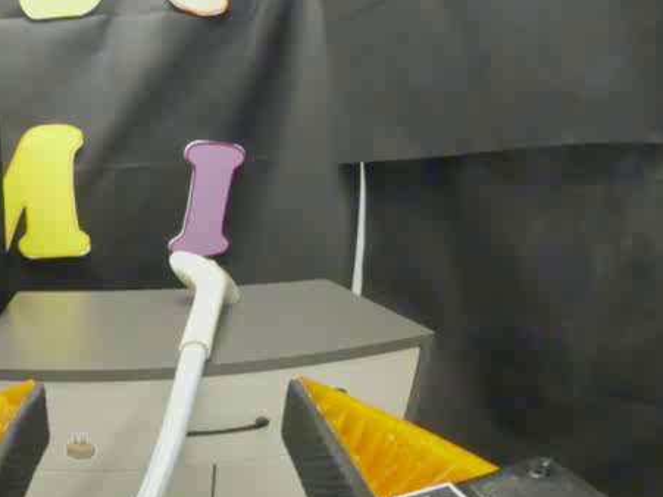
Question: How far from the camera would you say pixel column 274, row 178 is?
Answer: 1107 mm

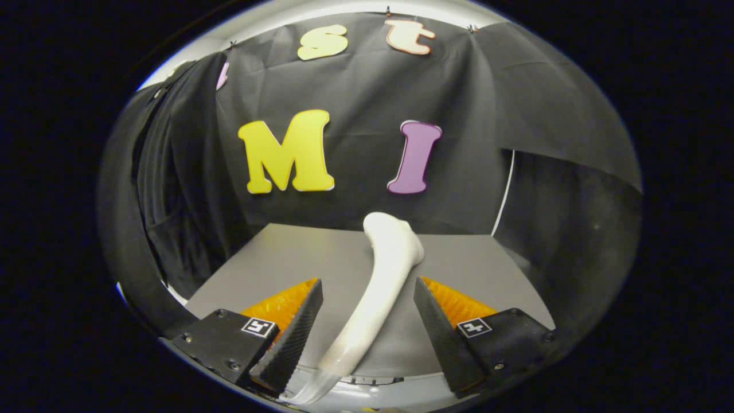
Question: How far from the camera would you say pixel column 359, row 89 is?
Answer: 483 mm

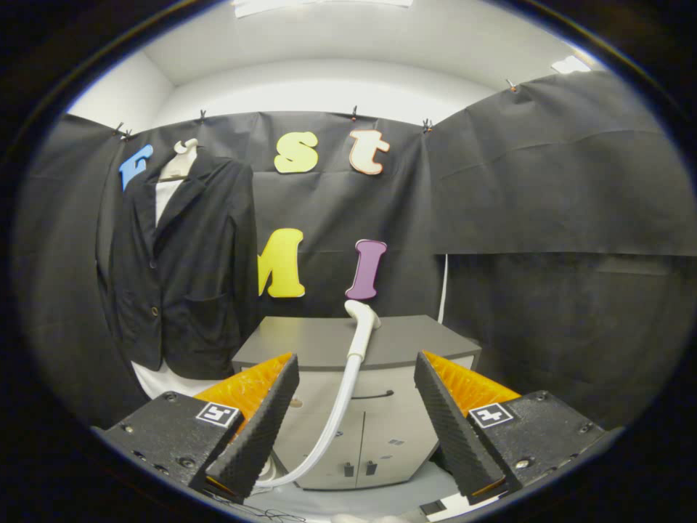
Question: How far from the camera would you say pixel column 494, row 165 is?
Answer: 601 mm

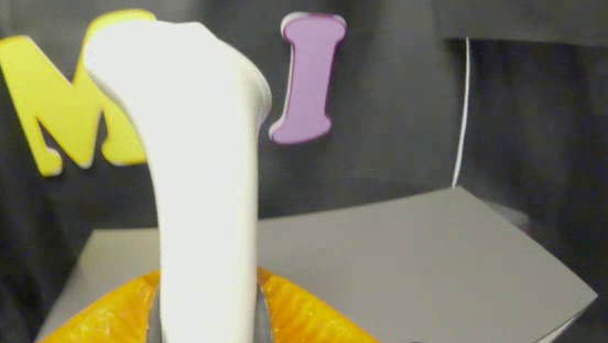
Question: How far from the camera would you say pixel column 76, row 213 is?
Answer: 614 mm

